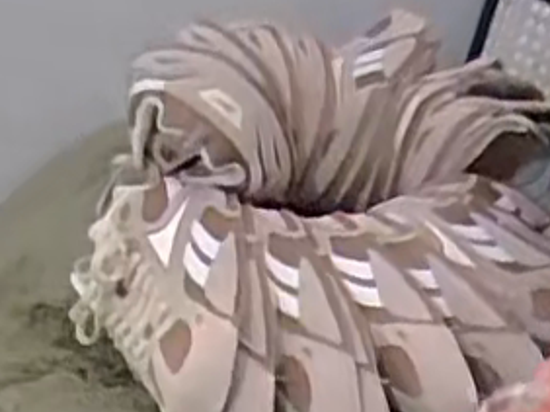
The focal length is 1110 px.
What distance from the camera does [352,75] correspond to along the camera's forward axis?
100.8 centimetres

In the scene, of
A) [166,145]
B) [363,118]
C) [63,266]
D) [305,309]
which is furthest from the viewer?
[63,266]

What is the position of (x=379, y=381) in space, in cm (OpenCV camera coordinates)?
(7.4, 12.4, 77.3)

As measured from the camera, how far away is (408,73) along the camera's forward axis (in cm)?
102.5

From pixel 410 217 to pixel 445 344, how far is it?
0.417 feet

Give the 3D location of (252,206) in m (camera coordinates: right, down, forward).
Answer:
(-0.018, 0.000, 0.880)

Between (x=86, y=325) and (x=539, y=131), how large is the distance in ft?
1.514

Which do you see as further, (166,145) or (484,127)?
(484,127)

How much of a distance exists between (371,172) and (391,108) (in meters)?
0.062

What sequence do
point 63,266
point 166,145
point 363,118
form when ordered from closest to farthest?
point 166,145
point 363,118
point 63,266

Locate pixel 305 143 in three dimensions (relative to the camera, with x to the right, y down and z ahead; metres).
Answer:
(0.026, -0.053, 0.955)

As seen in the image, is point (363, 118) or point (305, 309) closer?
point (305, 309)

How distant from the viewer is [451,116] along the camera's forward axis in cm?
100.1

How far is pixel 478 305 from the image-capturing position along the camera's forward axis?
32.65 inches

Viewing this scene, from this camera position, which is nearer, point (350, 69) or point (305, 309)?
point (305, 309)

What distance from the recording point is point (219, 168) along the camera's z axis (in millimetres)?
872

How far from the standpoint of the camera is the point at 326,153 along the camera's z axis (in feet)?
3.179

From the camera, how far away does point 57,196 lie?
1.025 m

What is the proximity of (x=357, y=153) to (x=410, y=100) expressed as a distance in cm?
7.9

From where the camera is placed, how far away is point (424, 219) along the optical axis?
2.903 ft

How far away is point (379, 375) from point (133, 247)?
20.6 centimetres

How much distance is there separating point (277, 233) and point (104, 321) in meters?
0.148

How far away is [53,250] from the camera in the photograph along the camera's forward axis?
1093 millimetres
